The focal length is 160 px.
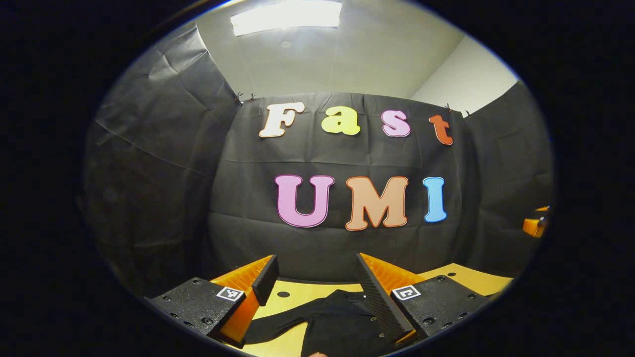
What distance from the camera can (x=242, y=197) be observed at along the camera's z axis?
79.9 centimetres

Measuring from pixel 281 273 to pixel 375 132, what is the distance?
1035 millimetres

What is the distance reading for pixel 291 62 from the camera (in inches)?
65.06

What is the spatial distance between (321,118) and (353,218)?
0.693 m

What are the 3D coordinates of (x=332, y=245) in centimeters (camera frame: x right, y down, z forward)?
(7.2, 35.6, 69.3)

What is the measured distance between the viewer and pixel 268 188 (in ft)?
2.647

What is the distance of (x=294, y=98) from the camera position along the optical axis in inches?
39.79

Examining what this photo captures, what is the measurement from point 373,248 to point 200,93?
1262mm

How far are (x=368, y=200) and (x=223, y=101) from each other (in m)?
1.120

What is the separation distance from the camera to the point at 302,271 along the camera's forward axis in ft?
2.165

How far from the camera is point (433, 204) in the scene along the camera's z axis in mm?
692

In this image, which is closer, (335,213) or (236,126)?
(335,213)

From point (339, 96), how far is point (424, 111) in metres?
0.652

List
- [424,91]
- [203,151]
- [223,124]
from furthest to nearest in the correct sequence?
[424,91]
[223,124]
[203,151]

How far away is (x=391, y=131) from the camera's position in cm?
83.7

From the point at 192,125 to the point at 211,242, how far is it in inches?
29.04

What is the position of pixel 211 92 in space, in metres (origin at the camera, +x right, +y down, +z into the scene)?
(-0.607, -0.569, 0.609)

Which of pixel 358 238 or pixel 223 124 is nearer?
pixel 358 238

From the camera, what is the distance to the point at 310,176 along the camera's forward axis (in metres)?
0.805

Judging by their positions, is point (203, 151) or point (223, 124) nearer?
point (203, 151)

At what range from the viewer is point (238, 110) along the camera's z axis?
1027mm

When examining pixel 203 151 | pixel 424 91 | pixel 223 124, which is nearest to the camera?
pixel 203 151

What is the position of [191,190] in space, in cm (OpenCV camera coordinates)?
(-63.3, 5.6, 60.7)
